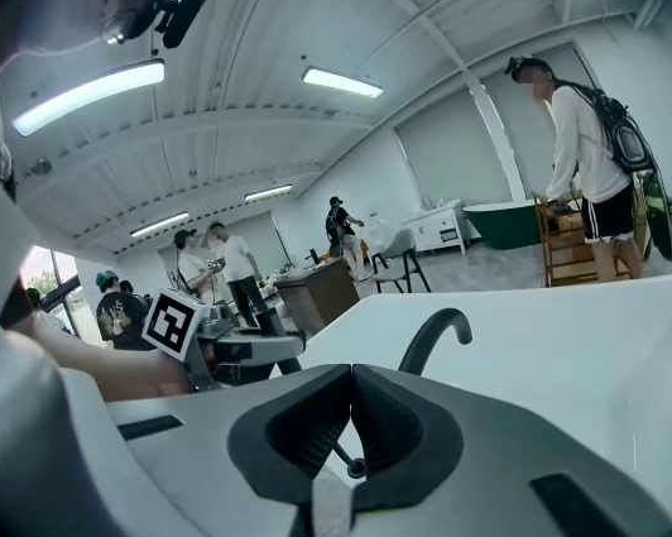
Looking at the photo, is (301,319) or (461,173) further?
(461,173)

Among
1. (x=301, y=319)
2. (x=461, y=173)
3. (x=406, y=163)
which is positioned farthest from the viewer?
(x=406, y=163)

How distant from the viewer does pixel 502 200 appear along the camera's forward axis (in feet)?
7.61

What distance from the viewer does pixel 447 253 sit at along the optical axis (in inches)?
116.91

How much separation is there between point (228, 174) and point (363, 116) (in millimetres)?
2841

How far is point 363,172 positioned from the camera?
13.378ft

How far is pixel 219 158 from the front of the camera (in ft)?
8.87

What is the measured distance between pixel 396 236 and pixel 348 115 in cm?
250.7

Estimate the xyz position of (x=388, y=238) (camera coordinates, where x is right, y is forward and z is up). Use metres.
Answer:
(1.185, 4.193, 0.695)

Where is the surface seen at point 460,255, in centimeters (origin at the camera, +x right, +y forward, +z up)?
(192.8, 261.4, 20.5)

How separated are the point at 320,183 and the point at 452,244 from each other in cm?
399.7

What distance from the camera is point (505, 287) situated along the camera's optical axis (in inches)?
55.60

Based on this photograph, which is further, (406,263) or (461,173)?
(461,173)

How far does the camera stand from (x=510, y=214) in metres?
1.77

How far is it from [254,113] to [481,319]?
9.817 ft

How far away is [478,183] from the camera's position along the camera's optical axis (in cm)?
251.2

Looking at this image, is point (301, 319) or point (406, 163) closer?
point (301, 319)

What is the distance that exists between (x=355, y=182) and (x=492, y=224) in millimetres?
3191

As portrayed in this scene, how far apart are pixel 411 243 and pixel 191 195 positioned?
395.9cm

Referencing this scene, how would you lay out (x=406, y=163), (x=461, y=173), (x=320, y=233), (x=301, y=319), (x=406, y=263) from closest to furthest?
(x=406, y=263), (x=301, y=319), (x=461, y=173), (x=406, y=163), (x=320, y=233)

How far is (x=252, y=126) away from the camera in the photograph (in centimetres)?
231.8

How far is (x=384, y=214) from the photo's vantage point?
411.2 centimetres

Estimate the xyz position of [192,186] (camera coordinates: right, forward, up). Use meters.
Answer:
(-2.738, 3.035, 1.557)
